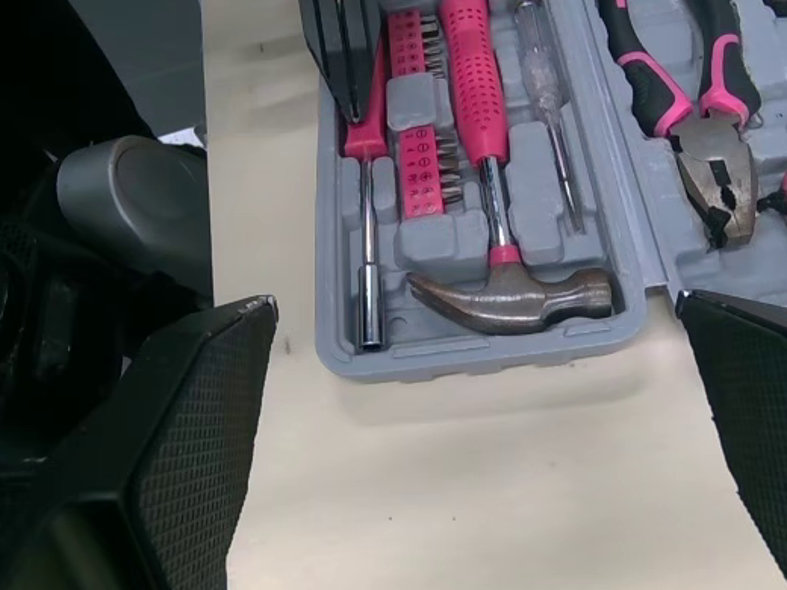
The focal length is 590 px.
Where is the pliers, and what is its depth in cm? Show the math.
Pixel: (715, 162)
Edge pixels: (637, 119), (753, 83)
Size in the image = sqrt((753 - 637)^2 + (119 - 83)^2) = 121 px
True size: about 4.8 cm
Distance from the camera = focal length * true size / size in the image = 590 * 4.8 / 121 = 23.4 cm
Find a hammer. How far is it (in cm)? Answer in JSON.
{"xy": [516, 303], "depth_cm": 22.6}
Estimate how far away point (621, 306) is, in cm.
21.7
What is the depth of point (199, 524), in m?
0.07
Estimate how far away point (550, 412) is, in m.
0.22
